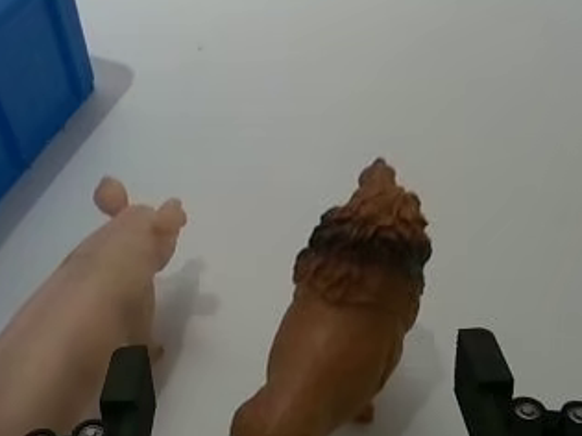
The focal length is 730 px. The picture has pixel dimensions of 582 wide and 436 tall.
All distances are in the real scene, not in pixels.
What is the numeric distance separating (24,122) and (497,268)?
0.616 feet

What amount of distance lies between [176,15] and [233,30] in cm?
3.5

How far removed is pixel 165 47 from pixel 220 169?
9.5cm

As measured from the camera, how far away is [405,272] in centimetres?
17.0

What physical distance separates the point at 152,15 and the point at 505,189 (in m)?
0.204

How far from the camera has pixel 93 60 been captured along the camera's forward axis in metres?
0.347

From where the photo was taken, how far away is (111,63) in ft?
1.129

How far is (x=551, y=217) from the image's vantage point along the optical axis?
0.267 metres

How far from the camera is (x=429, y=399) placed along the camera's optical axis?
22.0 centimetres

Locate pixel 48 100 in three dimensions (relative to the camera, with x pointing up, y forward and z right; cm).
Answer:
(4.9, 29.8, -10.0)

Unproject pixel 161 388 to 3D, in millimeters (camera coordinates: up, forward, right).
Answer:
(-52, 226, -40)

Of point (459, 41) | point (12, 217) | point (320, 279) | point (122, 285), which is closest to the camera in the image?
point (320, 279)

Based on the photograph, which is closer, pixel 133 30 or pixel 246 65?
pixel 246 65

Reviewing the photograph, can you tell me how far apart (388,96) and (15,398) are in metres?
0.204

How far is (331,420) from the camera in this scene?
0.169 meters

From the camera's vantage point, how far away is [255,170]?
0.290 metres

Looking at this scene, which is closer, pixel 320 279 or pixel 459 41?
pixel 320 279

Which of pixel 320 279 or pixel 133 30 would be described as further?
pixel 133 30

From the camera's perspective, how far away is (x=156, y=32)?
1.188ft

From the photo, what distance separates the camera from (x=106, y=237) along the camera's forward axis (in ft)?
0.687

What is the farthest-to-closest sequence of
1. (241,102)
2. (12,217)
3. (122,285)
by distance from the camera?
(241,102), (12,217), (122,285)

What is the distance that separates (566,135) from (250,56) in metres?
0.147

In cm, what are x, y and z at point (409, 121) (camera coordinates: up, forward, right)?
(4.1, 30.7, 5.0)
